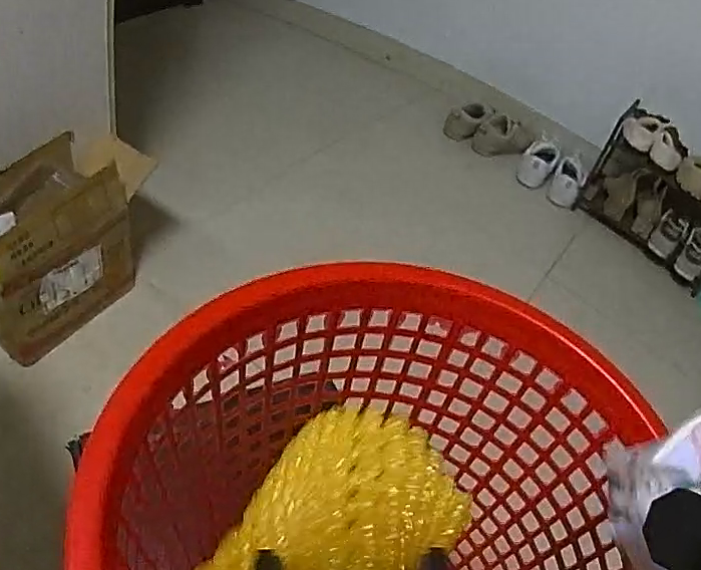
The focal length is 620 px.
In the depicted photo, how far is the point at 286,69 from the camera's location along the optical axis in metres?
1.791

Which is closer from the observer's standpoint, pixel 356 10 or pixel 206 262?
pixel 206 262

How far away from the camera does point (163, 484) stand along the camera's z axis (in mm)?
185

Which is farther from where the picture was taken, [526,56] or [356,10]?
[356,10]

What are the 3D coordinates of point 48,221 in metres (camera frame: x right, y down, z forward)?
(-0.437, -0.111, 0.833)

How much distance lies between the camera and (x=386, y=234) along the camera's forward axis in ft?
4.320

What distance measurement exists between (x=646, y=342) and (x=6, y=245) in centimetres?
125.2

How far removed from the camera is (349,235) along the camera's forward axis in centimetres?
129.4

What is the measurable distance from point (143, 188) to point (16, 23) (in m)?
0.573

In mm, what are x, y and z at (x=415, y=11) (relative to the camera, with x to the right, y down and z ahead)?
(200, -869, 1809)

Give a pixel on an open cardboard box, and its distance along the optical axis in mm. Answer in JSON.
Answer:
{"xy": [43, 245], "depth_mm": 842}

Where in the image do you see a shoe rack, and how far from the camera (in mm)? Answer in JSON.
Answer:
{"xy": [665, 195], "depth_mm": 1405}

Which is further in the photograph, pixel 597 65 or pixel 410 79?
pixel 410 79

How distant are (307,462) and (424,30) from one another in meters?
1.904

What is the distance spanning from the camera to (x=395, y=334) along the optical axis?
243 millimetres

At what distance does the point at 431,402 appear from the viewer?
0.844 feet

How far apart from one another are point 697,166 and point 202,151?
1193mm

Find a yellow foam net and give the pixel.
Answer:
[344,546]

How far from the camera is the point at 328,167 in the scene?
4.771 feet

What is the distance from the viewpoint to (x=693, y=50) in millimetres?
1367
